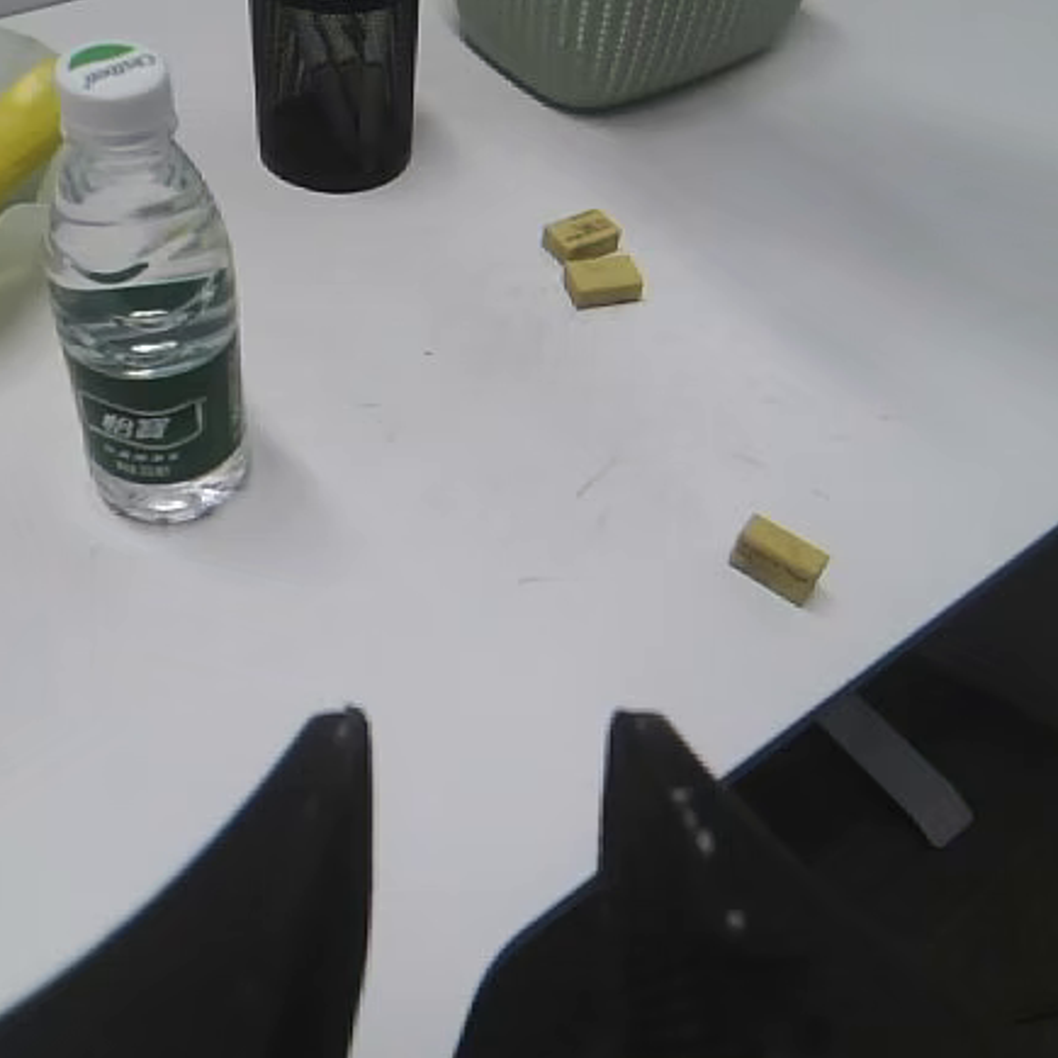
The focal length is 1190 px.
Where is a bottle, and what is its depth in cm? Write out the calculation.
Position in the image: (137, 251)
Edges: (48, 291), (232, 275)
Apparent size = sqrt((232 - 48)**2 + (291 - 275)**2) = 185 px
Physical size ~ 5.5 cm
Depth = focal length * physical size / apparent size = 1190 * 5.5 / 185 = 35.4 cm
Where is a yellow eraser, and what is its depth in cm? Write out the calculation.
Position in the image: (769, 555)
Edges: (740, 538), (816, 581)
Apparent size = sqrt((816 - 740)**2 + (581 - 538)**2) = 87 px
Physical size ~ 3.1 cm
Depth = focal length * physical size / apparent size = 1190 * 3.1 / 87 = 42.4 cm
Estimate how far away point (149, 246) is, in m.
0.351
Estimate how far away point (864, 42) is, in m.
0.719
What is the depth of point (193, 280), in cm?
36.3
